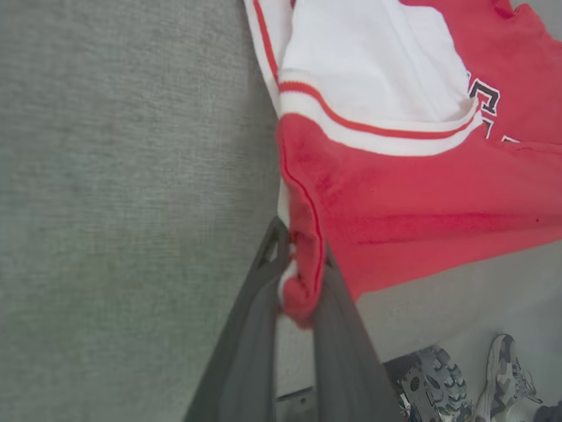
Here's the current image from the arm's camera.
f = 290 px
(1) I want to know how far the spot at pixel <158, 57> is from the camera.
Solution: Approximately 11.5 cm.
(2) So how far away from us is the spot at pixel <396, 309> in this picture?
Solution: Approximately 19.4 cm.
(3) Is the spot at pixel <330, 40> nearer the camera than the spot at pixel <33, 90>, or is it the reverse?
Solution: The spot at pixel <33, 90>.
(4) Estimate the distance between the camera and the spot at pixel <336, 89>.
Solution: Approximately 13.3 cm.
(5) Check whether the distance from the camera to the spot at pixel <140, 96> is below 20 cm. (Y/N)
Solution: Y.
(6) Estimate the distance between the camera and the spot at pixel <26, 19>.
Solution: Approximately 9.9 cm.
